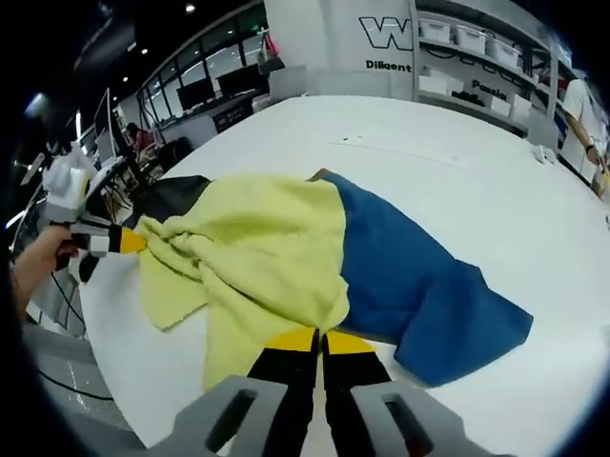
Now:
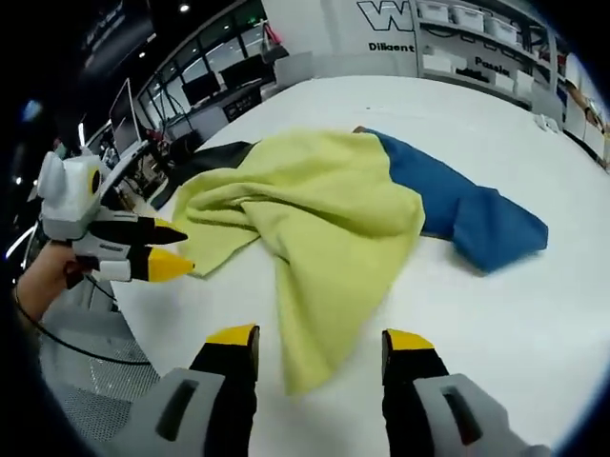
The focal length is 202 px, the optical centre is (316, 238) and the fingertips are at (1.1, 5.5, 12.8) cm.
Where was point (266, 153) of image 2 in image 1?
[216, 199]
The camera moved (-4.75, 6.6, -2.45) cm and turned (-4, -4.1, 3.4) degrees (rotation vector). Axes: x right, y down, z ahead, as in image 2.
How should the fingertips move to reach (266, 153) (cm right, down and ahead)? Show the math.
Match in image 1: (216, 199)
Lens distortion: too large to triangulate
Depth ≈ 28.3 cm
Right of the camera ≈ -7.7 cm
Down from the camera ≈ -13.1 cm
From the fingertips = (right, down, depth) − fingertips = (-7.7, -13.1, 28.3) − (1.1, 5.5, 12.8) = (-8.8, -18.6, 15.5) cm
Between the fingers? no
